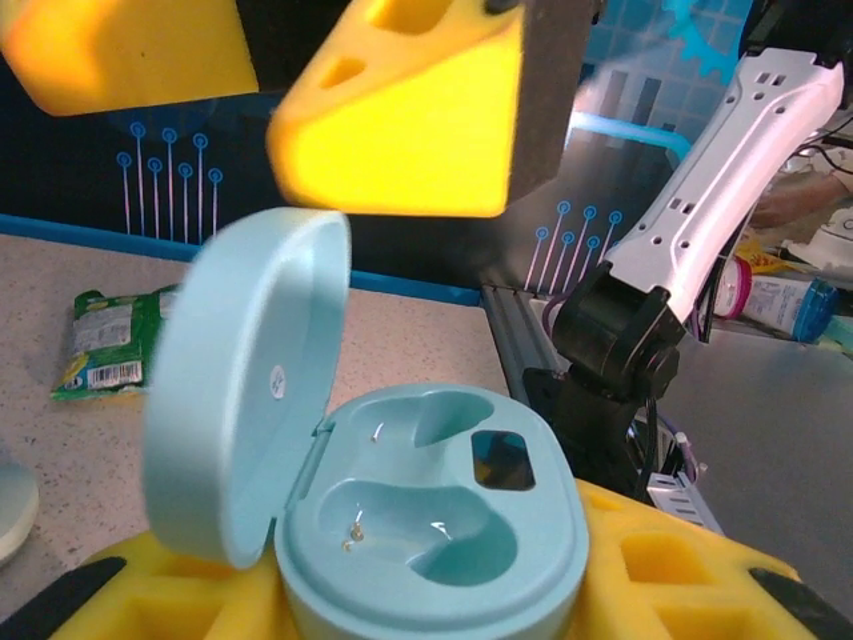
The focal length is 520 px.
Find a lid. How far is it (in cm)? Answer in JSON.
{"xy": [223, 374], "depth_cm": 4.5}
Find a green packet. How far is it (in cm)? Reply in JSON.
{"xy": [113, 332], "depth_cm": 42.1}
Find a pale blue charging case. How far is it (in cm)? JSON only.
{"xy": [397, 547], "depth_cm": 6.4}
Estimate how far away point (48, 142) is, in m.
0.62
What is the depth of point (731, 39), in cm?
59.0
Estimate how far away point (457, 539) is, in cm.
6.5
